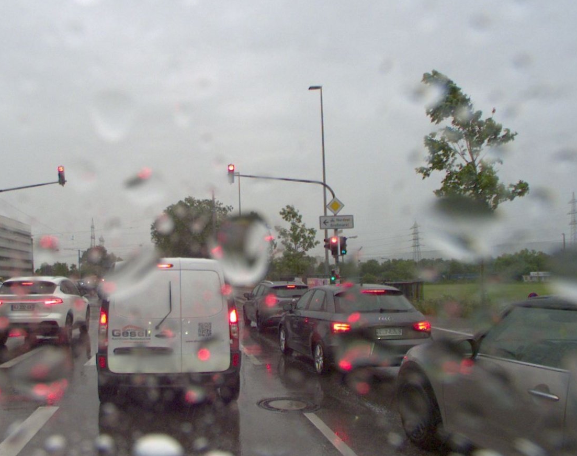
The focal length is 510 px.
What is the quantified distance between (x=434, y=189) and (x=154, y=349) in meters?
16.5

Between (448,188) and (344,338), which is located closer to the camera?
(344,338)

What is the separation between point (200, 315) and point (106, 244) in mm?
1374

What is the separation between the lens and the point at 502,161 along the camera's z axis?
64.5ft

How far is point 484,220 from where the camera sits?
60.8 feet

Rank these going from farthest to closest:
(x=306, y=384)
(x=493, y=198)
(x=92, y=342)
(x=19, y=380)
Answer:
1. (x=493, y=198)
2. (x=19, y=380)
3. (x=306, y=384)
4. (x=92, y=342)

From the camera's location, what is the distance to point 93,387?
5.31 metres

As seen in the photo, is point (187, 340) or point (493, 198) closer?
point (187, 340)

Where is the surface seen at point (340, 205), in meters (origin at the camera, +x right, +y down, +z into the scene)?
(2.10, -0.95, 24.40)

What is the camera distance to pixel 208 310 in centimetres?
578

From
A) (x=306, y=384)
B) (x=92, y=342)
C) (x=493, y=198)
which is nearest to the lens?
(x=92, y=342)

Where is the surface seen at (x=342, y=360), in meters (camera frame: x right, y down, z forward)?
(0.71, 1.89, 7.53)

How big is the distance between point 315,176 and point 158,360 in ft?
62.9

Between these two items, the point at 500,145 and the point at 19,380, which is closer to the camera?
the point at 19,380

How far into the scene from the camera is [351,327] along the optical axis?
7.65 meters

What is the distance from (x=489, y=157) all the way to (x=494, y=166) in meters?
0.34

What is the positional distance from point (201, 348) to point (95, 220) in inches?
75.6

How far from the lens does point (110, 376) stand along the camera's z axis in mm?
5365

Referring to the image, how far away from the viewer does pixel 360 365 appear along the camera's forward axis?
24.5 feet

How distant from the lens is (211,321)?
5.78m

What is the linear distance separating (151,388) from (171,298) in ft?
3.41

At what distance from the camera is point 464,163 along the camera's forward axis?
19.0 meters

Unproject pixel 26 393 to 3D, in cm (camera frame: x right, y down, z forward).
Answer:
(-576, 359, 1002)
